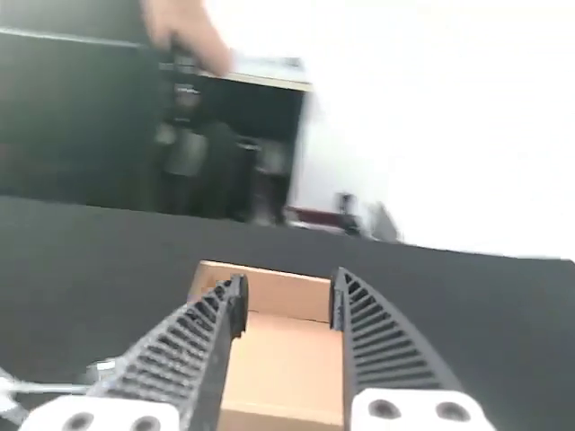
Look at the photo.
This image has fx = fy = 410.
The depth of the spot at x=320, y=167 exceeds that of the spot at x=239, y=371 by 56 in.
The nearer to the camera, of the spot at x=328, y=152 and the spot at x=292, y=315, is the spot at x=292, y=315.
The spot at x=452, y=71 appears at a camera distance of 54 in.
Along the camera's viewing axis, the spot at x=265, y=286 is 16 in out.
The estimated depth of the spot at x=29, y=294 from the camera is 16 in.
The direct distance between the spot at x=239, y=371 and the spot at x=265, y=286 works out to 3 in.
